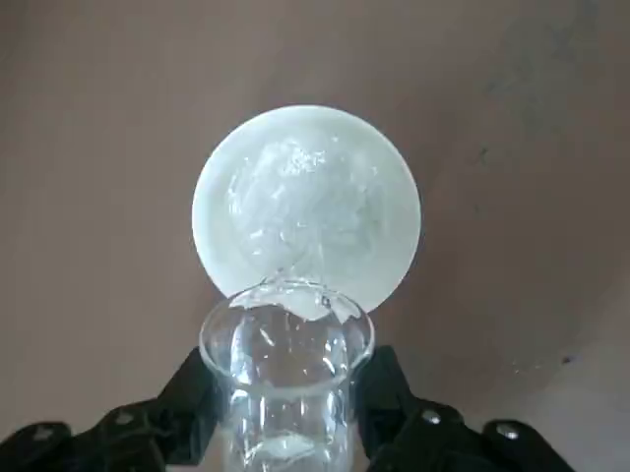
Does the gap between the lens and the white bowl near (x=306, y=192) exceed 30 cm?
no
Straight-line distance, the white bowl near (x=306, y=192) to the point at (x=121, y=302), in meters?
0.147 m
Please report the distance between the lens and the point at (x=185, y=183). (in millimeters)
240 mm
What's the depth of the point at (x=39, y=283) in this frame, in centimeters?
25.4 cm
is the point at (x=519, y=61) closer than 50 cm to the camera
yes
